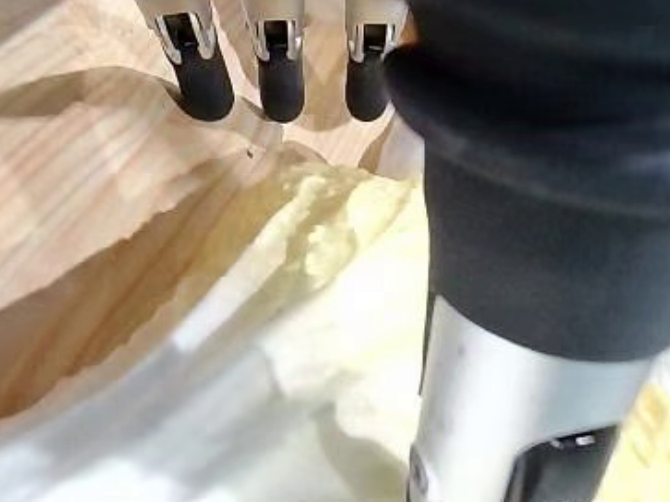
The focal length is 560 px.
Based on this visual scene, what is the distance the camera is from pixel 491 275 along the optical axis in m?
0.069

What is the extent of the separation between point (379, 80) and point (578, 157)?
0.454 ft

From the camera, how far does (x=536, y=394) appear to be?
7.5cm

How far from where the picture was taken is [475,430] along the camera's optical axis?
0.082m

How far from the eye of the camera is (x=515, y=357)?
7.3 centimetres

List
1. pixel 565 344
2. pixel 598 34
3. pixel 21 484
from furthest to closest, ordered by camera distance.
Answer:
1. pixel 21 484
2. pixel 565 344
3. pixel 598 34

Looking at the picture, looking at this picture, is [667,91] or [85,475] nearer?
[667,91]

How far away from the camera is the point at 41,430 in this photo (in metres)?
0.119

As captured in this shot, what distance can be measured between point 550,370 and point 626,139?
0.032 meters

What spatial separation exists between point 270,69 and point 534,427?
0.444 ft

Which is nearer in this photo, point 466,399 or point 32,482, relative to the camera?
point 466,399

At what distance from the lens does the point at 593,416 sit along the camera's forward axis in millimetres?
76

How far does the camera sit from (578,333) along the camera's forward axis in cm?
6.8

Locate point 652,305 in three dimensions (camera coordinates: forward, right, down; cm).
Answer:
(6.5, 3.7, 0.6)

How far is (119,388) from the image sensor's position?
0.125 metres

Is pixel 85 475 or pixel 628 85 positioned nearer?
pixel 628 85

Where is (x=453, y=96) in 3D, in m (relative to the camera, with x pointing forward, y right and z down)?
(0.059, 0.013, -0.016)

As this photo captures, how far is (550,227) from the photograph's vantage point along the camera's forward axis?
6.1 centimetres

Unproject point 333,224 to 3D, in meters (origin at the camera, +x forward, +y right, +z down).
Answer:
(0.165, 0.000, -0.008)

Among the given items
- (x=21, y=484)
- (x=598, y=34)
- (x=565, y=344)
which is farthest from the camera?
(x=21, y=484)

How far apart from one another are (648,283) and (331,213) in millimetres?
112
